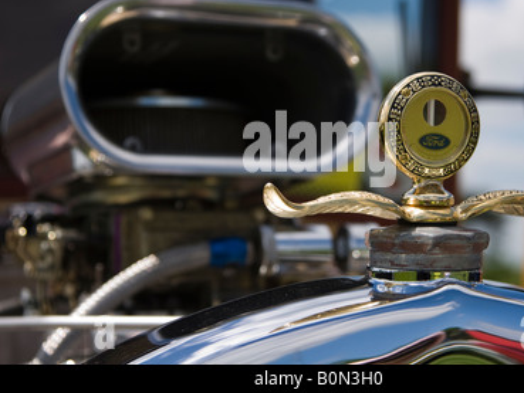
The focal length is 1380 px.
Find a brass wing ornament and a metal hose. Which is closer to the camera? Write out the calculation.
Brass wing ornament: at (426, 158), depth ≈ 94.1 cm
Metal hose: at (127, 290), depth ≈ 117.4 cm
Depths: 94.1 < 117.4
Answer: brass wing ornament
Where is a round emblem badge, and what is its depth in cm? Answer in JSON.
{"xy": [429, 125], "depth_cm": 93.8}
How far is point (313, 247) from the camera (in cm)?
122.7
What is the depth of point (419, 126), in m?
0.934
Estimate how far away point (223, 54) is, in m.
1.277
